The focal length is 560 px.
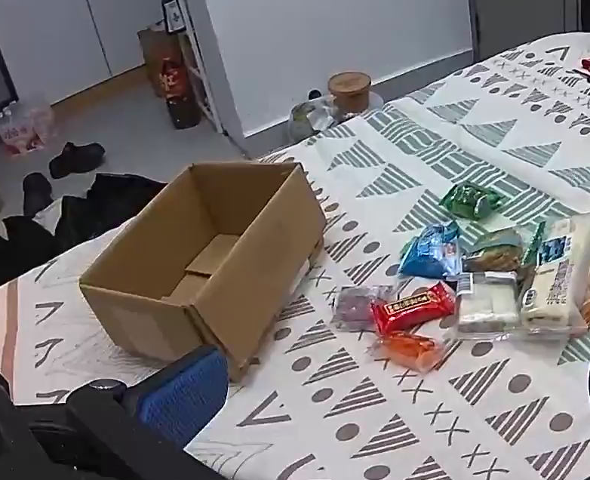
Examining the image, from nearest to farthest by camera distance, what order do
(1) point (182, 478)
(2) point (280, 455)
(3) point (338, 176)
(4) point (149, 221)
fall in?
(1) point (182, 478) → (2) point (280, 455) → (4) point (149, 221) → (3) point (338, 176)

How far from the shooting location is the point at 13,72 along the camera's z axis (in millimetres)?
2458

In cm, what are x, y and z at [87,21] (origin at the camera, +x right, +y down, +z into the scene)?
(-105.8, -103.4, 249.5)

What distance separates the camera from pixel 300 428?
1.359 feet

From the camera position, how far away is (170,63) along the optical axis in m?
1.987

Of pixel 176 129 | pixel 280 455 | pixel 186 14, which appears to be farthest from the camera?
pixel 176 129

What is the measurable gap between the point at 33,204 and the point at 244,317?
5.433 feet

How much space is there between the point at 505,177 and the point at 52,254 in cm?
133.3

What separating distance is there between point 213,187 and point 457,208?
0.271 meters

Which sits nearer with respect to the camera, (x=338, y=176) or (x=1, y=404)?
(x=1, y=404)

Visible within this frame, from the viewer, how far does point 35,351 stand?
582 millimetres

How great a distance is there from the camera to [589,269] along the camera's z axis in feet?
1.333

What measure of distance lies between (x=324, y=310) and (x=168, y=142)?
1.682 metres

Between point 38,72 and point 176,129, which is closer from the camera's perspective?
point 176,129

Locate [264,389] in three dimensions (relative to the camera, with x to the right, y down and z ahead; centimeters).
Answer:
(-2.9, 12.7, 46.9)

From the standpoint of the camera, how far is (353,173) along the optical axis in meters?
0.708

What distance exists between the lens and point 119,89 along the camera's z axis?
2699 millimetres

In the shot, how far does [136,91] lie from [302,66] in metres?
1.208

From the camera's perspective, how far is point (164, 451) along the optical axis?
0.074m

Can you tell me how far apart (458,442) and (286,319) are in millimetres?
217

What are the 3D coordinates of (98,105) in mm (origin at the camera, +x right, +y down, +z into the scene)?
(-1002, -647, 2646)

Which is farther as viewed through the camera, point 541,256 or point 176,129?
point 176,129

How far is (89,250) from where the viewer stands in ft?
2.330
